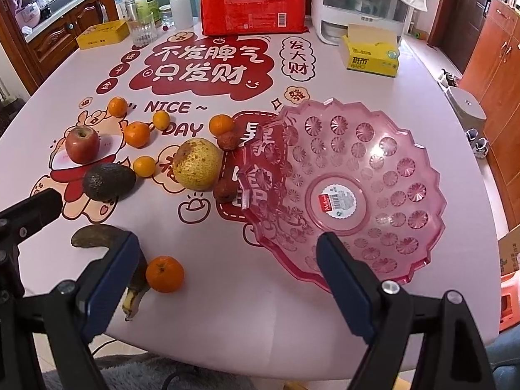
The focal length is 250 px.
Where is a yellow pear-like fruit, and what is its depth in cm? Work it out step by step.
Location: (197, 158)
Endpoints: (190, 189), (203, 138)
Size in pixels = √((203 − 190)² + (189 − 138)²) = 53 px
Real size ≈ 6.8 cm
Distance from the camera = focal length × real size ÷ size in pixels = 250 × 6.8 ÷ 53 = 32.1 cm
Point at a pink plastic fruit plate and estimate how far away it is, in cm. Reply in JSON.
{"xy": [331, 166], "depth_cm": 35.2}
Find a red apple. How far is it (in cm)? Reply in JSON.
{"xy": [82, 140], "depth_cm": 36.8}
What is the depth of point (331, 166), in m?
0.352
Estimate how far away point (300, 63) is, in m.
0.530
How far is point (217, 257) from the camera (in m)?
0.297
